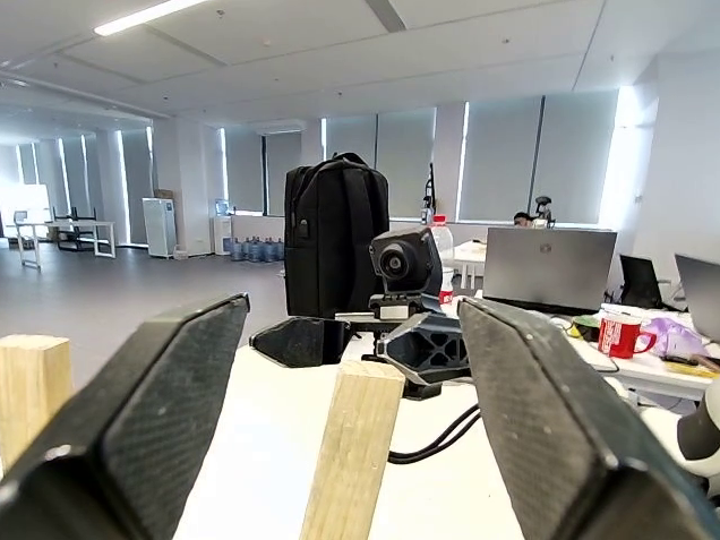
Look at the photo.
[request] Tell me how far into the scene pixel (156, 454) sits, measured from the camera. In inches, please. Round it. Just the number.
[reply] 2
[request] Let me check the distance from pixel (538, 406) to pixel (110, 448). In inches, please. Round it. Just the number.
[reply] 3
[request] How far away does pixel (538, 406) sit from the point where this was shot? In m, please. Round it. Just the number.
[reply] 0.06
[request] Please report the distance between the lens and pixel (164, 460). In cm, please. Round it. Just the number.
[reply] 6
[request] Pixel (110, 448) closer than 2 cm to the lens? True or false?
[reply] false
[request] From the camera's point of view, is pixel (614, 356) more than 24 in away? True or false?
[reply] true
